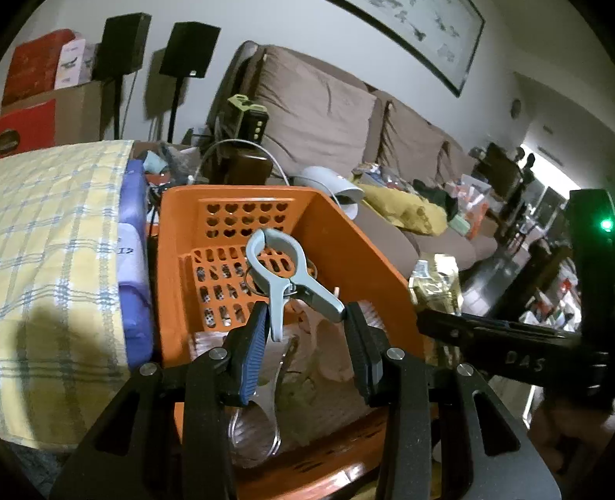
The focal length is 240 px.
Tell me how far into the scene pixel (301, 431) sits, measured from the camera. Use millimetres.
Close to 147 millimetres.
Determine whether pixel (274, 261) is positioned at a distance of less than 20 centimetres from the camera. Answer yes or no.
no
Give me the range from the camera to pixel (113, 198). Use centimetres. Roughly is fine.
About 16 centimetres from the camera.
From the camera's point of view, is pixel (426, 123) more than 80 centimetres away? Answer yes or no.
yes
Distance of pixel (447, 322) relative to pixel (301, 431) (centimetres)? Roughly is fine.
About 14 centimetres, straight-line.
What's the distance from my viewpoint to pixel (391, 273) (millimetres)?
249 millimetres, roughly.
